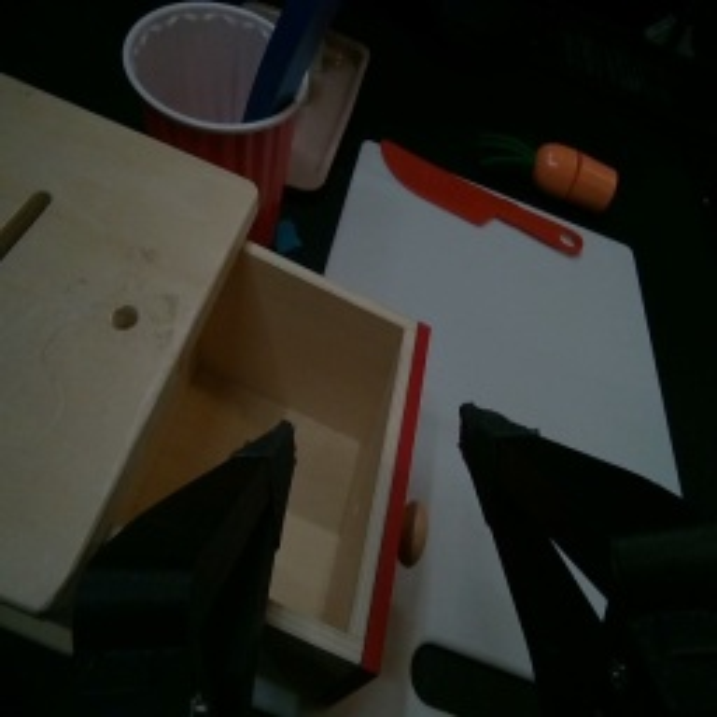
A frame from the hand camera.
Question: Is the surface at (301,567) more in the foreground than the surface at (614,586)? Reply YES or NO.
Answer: NO

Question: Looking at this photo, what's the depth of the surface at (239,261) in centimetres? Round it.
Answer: 19

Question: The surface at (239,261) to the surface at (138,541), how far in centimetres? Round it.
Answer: 13

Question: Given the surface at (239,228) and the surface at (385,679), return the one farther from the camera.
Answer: surface at (385,679)

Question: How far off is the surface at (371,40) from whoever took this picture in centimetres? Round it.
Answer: 50

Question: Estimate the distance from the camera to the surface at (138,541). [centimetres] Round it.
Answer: 8

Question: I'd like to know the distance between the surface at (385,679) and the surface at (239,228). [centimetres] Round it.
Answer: 17

